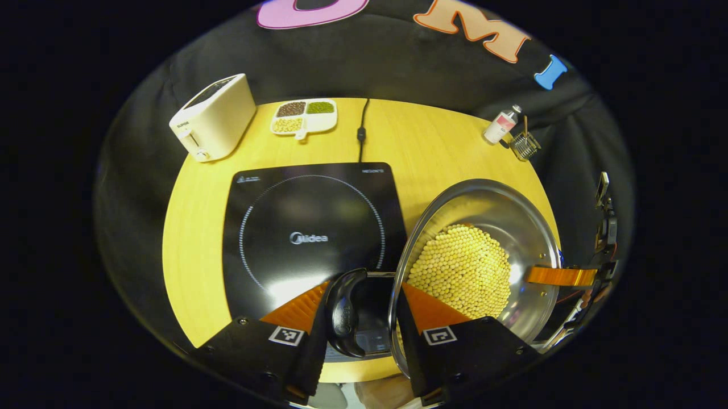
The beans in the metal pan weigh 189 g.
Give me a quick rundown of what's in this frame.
A wrist or gripper camera looks down at a wooden table with a Midea cooktop, a toaster, a sectioned dish of beans or grains and a small bottle. The gripper is at a black handle beside a metal pan full of pale yellow beans. Dark fabric with colourful letters hangs behind the table.
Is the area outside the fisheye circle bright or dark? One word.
Dark
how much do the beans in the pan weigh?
The beans in the pan weigh 189 g.
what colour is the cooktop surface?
Black
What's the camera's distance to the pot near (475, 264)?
Approx. 18.1 cm
